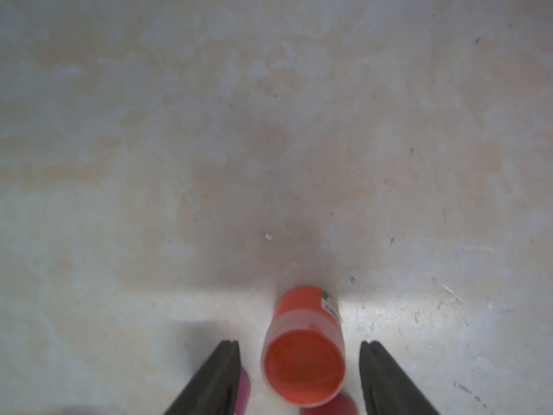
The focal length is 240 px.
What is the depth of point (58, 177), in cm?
11.6
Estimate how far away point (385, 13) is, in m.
0.09
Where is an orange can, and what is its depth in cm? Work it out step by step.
Location: (304, 344)
Opposite edges: (263, 346), (344, 346)
Apparent size = 344 - 263 = 81 px
Real size ≈ 2.9 cm
Depth = focal length × real size / apparent size = 240 × 2.9 / 81 = 8.6 cm
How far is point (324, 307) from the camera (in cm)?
10.2
